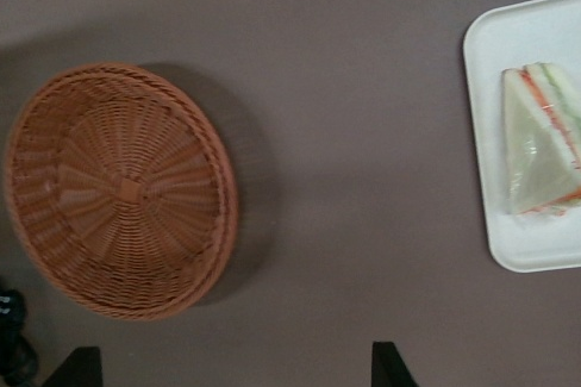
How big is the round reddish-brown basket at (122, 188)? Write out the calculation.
Physical span ≈ 29.2 cm
Opposite edges: (62, 73), (181, 310)
Span in pixels = √((181 - 62)² + (310 - 73)²) = 265 px
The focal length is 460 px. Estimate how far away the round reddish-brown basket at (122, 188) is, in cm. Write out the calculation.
Depth = focal length × physical span / span in pixels = 460 × 29.2 / 265 = 50.7 cm
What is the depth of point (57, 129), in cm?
54.9
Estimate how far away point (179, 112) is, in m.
0.517
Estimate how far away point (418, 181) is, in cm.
49.5
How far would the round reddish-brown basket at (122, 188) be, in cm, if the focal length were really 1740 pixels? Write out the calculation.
Depth = focal length × physical span / span in pixels = 1740 × 29.2 / 265 = 191.7 cm
